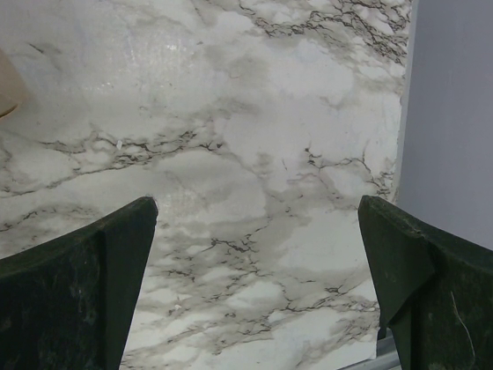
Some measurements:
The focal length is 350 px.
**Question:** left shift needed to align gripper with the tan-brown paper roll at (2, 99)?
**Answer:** yes

